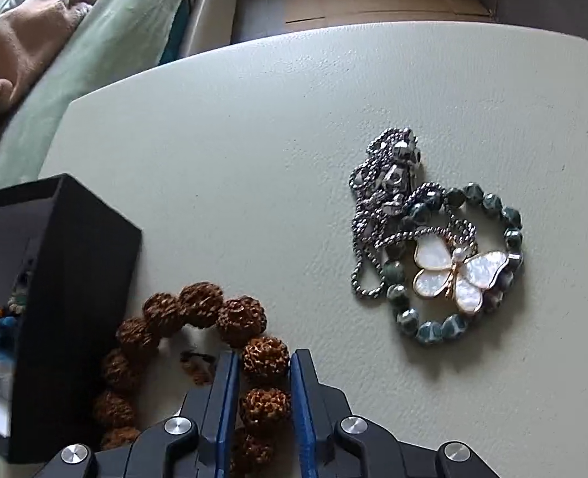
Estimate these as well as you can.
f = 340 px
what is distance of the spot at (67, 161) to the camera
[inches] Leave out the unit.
8.1
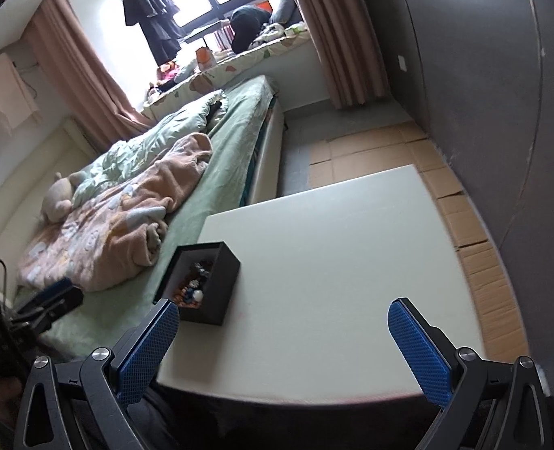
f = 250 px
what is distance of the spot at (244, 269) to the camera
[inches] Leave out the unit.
16.0
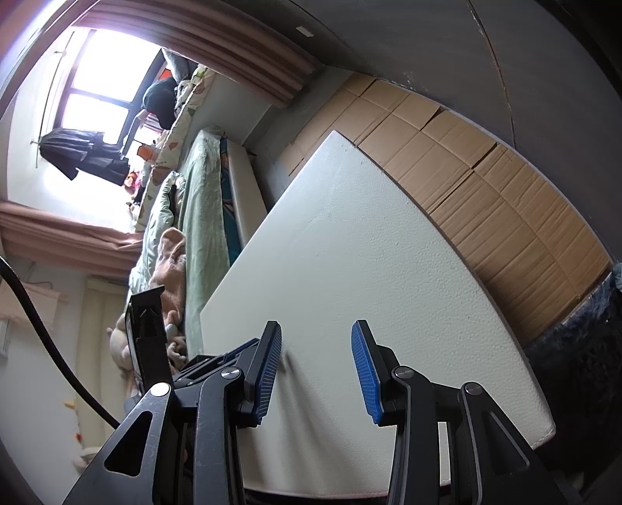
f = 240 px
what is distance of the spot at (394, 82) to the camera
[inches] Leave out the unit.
29.7
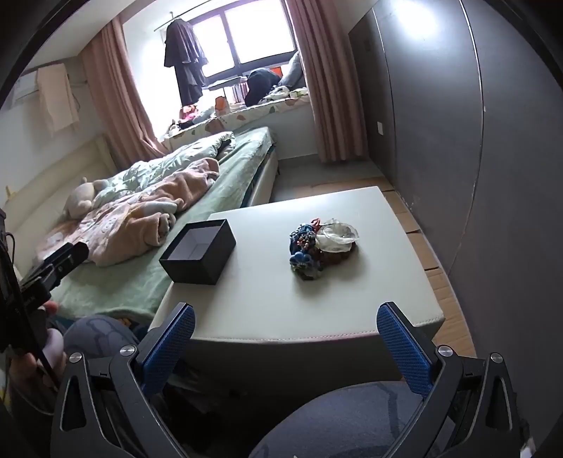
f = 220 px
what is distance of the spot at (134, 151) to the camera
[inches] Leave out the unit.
70.9
